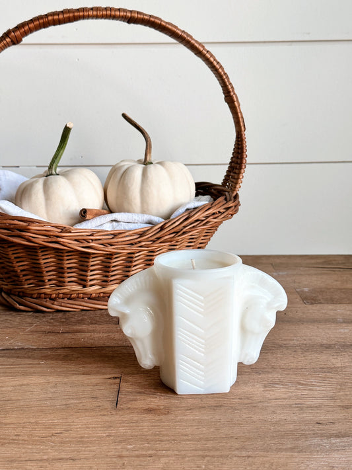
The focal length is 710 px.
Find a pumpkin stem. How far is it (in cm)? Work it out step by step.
Position in the image: (59, 150)
Edge pixels: (49, 176), (70, 122)
Apparent span = sqrt((70 - 49)^2 + (176 - 122)^2) = 58 px
Actual span: about 6.1 cm
Distance = focal length * actual span / apparent span = 710 * 6.1 / 58 = 74.7 cm
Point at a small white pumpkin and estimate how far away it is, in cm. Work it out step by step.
Position in the image: (148, 184)
Edge pixels: (106, 179), (195, 190)
Apparent span = sqrt((195 - 106)^2 + (190 - 179)^2) = 90 px
Actual span: about 9.5 cm
Distance = focal length * actual span / apparent span = 710 * 9.5 / 90 = 74.9 cm
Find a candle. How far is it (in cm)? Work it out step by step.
Position in the image: (197, 316)
Edge pixels: (110, 314), (284, 306)
Apparent span = sqrt((284 - 110)^2 + (314 - 306)^2) = 174 px
Actual span: about 13.6 cm
Distance = focal length * actual span / apparent span = 710 * 13.6 / 174 = 55.5 cm
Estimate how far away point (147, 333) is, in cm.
56.0
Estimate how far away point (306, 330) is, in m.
0.682
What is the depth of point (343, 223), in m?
1.025
